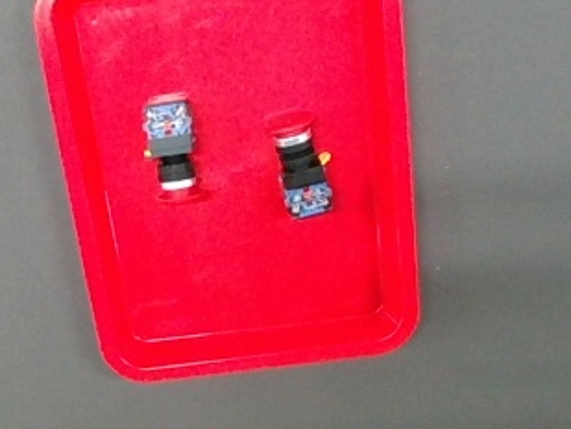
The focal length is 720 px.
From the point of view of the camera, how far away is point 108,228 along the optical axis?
0.569m

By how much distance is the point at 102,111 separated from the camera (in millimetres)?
548

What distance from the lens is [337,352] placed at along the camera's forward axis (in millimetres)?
600

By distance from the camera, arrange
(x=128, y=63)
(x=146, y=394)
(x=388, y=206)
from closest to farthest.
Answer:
(x=128, y=63), (x=388, y=206), (x=146, y=394)

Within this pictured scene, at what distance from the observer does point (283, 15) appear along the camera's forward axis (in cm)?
54.0

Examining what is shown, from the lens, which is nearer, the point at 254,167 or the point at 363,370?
the point at 254,167

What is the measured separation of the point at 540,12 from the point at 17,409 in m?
0.538

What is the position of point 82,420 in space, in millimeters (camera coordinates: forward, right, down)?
(617, -180, 183)

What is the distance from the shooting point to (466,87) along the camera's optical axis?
57.0cm

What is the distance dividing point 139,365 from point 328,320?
0.534 feet

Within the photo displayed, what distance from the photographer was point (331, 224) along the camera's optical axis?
589mm

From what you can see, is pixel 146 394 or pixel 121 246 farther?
pixel 146 394

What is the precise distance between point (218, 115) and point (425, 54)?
0.540 feet

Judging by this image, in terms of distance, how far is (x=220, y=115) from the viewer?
55.7 cm

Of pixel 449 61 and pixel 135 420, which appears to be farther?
pixel 135 420

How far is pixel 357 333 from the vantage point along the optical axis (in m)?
0.604

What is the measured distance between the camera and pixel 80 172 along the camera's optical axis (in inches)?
21.29

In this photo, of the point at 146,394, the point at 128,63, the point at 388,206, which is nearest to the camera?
the point at 128,63

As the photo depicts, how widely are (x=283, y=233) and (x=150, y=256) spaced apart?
111mm

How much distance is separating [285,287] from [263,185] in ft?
0.293

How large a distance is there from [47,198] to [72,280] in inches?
2.83

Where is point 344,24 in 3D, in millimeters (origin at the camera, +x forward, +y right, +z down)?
(546, 43, -142)

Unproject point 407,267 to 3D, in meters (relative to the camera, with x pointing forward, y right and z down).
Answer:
(0.585, 0.096, 0.043)
